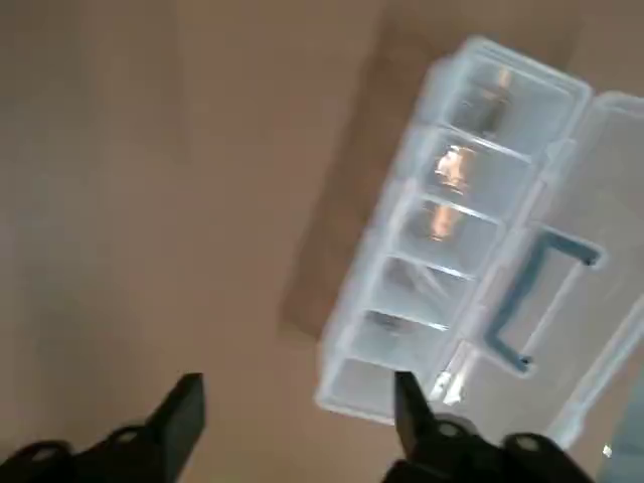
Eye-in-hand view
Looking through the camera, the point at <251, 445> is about 0.548 m away.
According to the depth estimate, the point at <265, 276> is 0.455 m from the camera.
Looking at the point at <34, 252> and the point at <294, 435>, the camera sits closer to the point at <34, 252>.
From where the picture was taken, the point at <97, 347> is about 0.481 m away.
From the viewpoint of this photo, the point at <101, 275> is 0.446 m away.
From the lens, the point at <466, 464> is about 0.089 m away.
